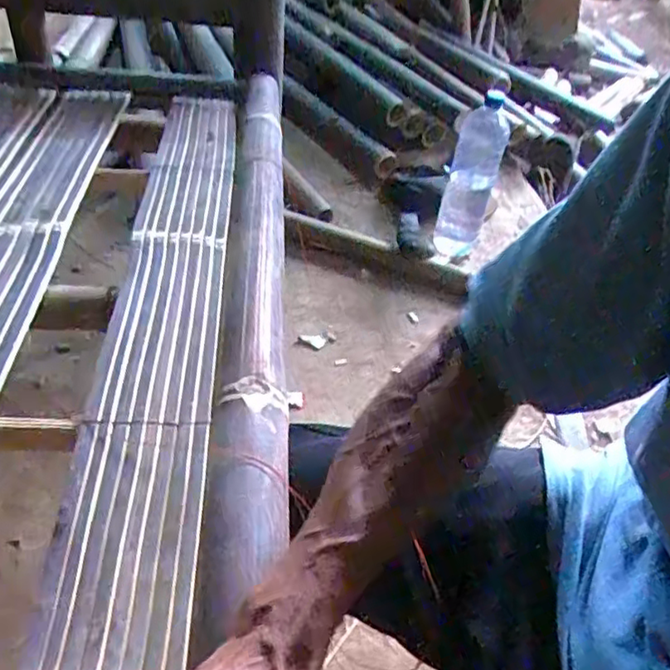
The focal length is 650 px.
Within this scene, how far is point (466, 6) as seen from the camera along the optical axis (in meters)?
2.099

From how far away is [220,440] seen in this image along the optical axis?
477 mm

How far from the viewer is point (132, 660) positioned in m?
0.365

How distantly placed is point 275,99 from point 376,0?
1106 millimetres

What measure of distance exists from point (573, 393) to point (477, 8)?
2084mm

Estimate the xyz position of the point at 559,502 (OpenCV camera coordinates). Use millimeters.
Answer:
(179, 134, 517)

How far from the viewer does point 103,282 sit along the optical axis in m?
1.242

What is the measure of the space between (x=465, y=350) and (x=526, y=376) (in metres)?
0.041

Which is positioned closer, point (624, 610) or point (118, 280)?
point (624, 610)

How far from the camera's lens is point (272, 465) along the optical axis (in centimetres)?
47.2

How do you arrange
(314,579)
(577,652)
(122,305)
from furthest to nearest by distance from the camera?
(122,305) > (577,652) > (314,579)

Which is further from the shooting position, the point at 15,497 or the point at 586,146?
the point at 586,146

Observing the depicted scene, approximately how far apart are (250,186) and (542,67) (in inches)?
75.16

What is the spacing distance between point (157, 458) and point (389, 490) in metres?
0.186

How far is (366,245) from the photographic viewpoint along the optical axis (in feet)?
4.041

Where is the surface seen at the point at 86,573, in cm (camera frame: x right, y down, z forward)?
(-15.4, 14.7, 40.1)

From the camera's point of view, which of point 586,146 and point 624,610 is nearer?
point 624,610

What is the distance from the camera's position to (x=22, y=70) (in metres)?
0.896

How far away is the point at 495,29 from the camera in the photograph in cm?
217.7

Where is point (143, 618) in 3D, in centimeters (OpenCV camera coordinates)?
(-11.4, 16.8, 38.4)

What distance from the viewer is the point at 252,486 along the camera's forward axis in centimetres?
45.4

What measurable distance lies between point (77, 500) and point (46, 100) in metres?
0.728

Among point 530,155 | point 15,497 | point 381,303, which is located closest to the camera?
point 15,497
